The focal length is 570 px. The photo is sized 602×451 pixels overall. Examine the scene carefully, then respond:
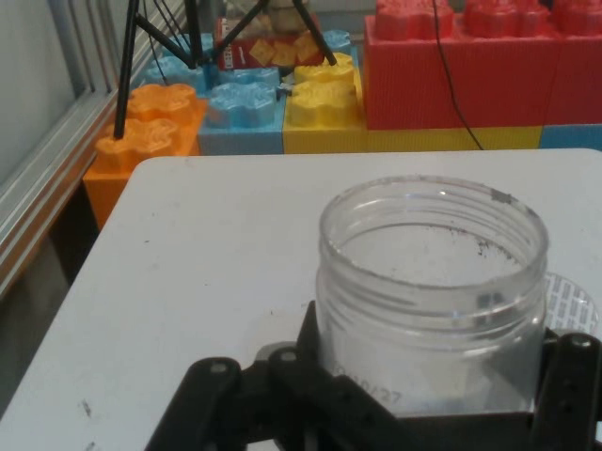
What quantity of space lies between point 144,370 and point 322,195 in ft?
0.919

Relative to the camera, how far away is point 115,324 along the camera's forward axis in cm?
49.1

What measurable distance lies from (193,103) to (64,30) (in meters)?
0.230

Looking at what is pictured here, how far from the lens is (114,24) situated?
0.979 metres

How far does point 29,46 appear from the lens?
852 mm

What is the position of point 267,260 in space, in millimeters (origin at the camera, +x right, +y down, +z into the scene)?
(-36, 36, 553)

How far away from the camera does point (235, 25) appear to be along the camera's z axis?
1108 mm

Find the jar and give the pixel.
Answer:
[433,291]

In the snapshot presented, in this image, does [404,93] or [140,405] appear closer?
[140,405]

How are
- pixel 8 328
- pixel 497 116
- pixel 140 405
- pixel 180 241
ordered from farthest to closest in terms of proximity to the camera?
pixel 497 116, pixel 8 328, pixel 180 241, pixel 140 405

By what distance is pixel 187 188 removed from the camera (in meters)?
0.659

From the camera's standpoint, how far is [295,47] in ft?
3.514

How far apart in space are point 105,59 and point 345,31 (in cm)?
54.5

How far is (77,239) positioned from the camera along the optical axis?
39.66 inches

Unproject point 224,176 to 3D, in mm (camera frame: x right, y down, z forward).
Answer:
(-96, -57, 677)

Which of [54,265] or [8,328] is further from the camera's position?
[54,265]

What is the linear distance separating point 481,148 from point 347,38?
1.327 feet

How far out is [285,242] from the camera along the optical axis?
574mm
